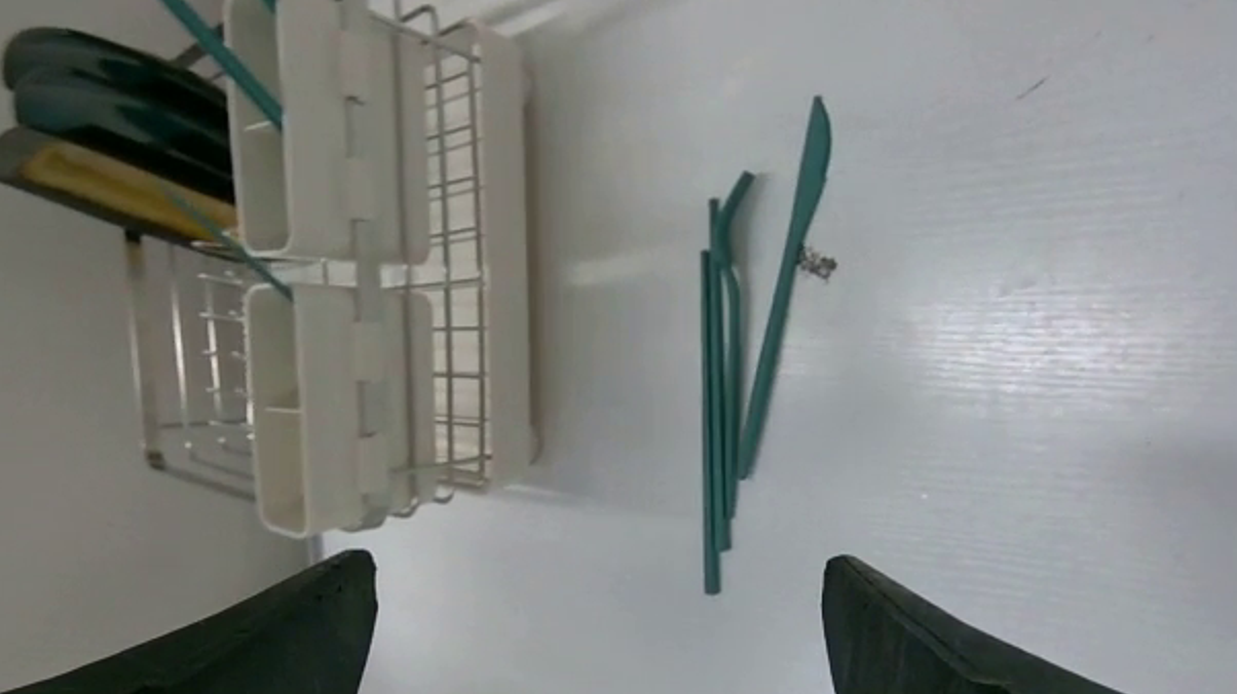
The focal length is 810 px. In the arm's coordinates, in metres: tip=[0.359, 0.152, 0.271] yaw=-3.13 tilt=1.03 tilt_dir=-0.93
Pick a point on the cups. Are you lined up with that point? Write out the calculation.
Cups: pixel (329, 249)
Where the gripper would land, going straight down: (1051, 470)
Offset right in the image: about -0.284 m
Offset up in the image: about 0.101 m
Image right, in the arm's axes = (cos(yaw), sin(yaw)) = (cos(-3.13), sin(-3.13)) = (-1.000, -0.012)
Image up, in the arm's axes = (-sin(yaw), cos(yaw)) = (0.012, -1.000)
Move = offset right * image right + offset up * image up = -0.284 * (-1.000, -0.012) + 0.101 * (0.012, -1.000) = (0.285, -0.098) m
Goal = tip + move = (0.359, 0.152) + (0.285, -0.098) = (0.644, 0.054) m
Length of the move = sqrt(0.285^2 + (-0.098)^2) = 0.301 m
Lined up (within 0.02 m)? 0.301 >= 0.02, so no
